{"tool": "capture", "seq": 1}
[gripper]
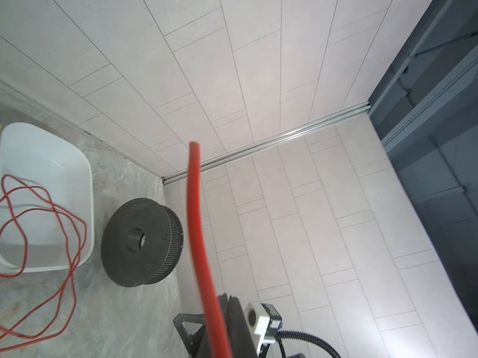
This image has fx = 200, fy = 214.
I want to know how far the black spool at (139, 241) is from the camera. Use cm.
About 48.5 centimetres.
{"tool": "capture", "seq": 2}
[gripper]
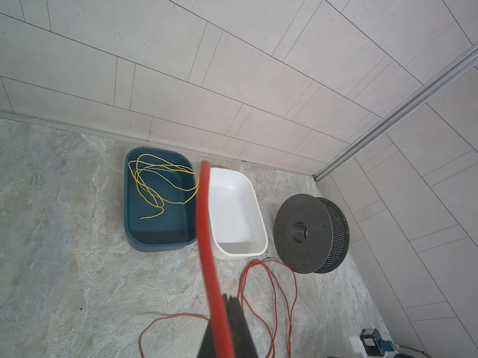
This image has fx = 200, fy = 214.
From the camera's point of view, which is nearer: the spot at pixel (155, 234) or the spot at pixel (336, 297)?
The spot at pixel (155, 234), I think.
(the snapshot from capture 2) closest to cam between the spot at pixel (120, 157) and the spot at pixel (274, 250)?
It's the spot at pixel (120, 157).
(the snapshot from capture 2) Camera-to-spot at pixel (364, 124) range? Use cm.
Around 82.3 centimetres.
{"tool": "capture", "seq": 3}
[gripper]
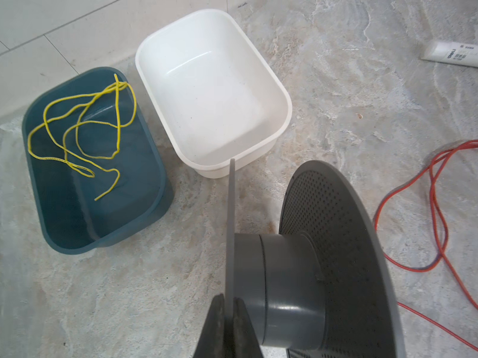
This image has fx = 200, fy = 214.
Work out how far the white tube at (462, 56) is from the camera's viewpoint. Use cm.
The camera is 34.6 centimetres from the white tube at (462, 56).
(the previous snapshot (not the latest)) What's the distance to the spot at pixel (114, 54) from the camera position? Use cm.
I'd say 42.4 centimetres.
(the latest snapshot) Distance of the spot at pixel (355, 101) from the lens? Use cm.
34.6 centimetres, roughly.
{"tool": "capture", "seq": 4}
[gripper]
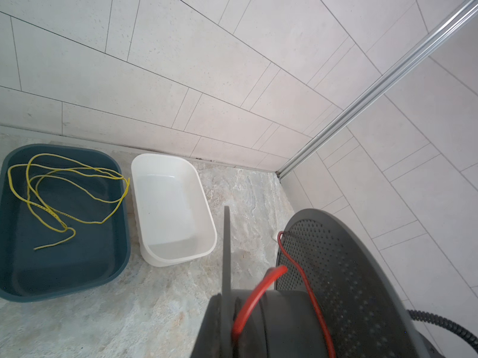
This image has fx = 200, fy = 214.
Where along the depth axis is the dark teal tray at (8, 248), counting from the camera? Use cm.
Roughly 25.8 centimetres from the viewpoint.
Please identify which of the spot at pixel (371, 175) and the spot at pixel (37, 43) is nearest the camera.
The spot at pixel (37, 43) is closer.
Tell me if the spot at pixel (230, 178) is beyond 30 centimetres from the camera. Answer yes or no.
Yes
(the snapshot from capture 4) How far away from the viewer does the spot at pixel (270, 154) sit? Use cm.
82.5 centimetres or so.
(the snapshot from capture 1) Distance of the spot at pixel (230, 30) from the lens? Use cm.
Somewhere near 46.2 centimetres.
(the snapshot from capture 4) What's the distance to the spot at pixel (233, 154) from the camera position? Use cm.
74.0 centimetres.
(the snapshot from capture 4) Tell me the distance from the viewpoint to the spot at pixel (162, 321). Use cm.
Around 34.3 centimetres.
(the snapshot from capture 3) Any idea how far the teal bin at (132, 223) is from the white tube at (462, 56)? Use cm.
Looks like 52.7 centimetres.
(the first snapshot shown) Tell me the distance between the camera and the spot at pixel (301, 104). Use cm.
I'd say 78.1 centimetres.
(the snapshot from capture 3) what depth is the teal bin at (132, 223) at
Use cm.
22.4 centimetres.
